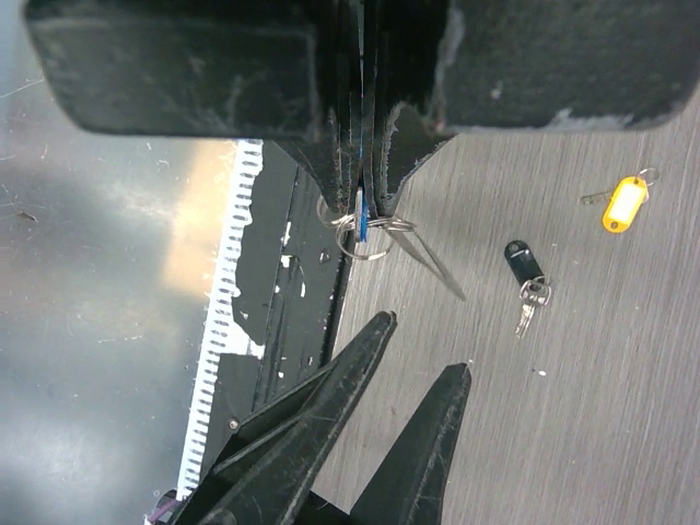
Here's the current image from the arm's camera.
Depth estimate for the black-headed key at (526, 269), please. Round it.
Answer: approximately 38 cm
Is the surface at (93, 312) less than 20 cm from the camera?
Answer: no
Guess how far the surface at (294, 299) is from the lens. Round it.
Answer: approximately 42 cm
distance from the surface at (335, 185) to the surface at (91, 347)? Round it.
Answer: approximately 48 cm
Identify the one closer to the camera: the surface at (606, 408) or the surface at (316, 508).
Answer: the surface at (316, 508)
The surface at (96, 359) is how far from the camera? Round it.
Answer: approximately 47 cm
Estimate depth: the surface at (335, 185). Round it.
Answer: approximately 11 cm
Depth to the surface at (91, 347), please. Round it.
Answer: approximately 47 cm
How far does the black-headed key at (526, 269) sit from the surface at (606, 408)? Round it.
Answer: approximately 14 cm
